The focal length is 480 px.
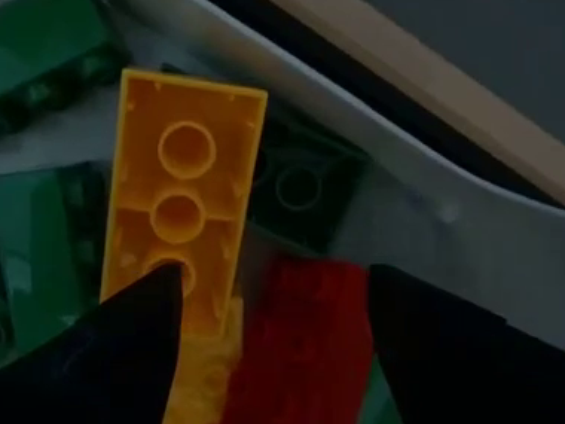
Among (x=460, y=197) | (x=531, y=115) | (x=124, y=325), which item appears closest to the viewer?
(x=124, y=325)

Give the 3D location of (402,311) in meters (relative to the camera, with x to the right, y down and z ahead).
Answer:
(0.022, 0.018, 0.092)

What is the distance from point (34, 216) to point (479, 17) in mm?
151

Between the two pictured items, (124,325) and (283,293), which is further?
(283,293)

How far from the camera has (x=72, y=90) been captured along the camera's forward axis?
12.6cm

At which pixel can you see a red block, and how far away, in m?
(311,333), 0.131 m

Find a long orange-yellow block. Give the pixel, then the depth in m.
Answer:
[177, 176], 0.107 m

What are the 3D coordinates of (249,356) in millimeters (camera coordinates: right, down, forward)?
(-10, 41, 139)

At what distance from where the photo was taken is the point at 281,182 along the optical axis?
0.14 m

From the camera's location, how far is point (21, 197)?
0.12m

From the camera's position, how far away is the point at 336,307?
129 millimetres

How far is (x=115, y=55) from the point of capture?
121 millimetres

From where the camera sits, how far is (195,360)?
13.7cm

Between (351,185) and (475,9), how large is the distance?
78mm

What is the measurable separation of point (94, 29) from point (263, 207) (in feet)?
0.21

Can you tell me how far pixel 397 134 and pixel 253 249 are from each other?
5.7cm

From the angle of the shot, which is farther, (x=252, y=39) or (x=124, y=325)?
(x=252, y=39)

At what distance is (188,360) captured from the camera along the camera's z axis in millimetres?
137

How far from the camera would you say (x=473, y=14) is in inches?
6.46
